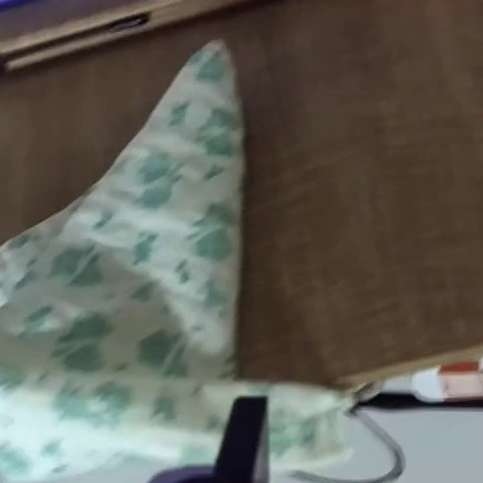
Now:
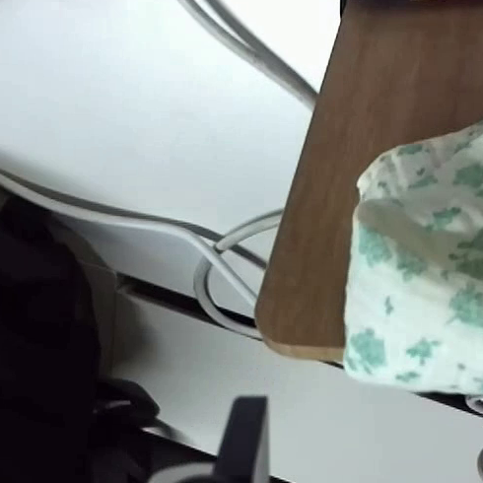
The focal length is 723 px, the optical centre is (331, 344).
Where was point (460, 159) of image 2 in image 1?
[55, 247]
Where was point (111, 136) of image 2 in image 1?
out of view
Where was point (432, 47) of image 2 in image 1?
[40, 117]
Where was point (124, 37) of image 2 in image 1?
out of view
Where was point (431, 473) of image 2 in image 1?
hidden
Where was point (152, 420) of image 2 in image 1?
out of view
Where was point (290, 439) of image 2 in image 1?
[98, 480]
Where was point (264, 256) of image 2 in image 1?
out of view
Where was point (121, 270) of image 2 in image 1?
out of view
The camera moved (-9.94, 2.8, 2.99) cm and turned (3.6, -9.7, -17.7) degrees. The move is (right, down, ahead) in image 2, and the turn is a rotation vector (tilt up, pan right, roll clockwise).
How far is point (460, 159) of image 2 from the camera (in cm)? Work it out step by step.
In image 1: (55, 247)
Lens distortion: small
Corrected for the turn = (55, 247) rotated by (-3.6, 9.7, 17.7) degrees = (221, 239)
Disparity in x = 221 - 460 = -239 px
Pixels from centre = 221 - 331 = -110 px
Depth = (focal length · move right - pixels from centre · move ahead) / disparity = (723 · (-9.94) - (-110) · 2.99) / (-239) = (-7186.62 - (-328.9)) / (-239) = -6857.72 / (-239) = 28.7 cm
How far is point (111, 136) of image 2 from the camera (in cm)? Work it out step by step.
In image 1: out of view, so can't triangulate
Estimated depth ≈ 53.0 cm
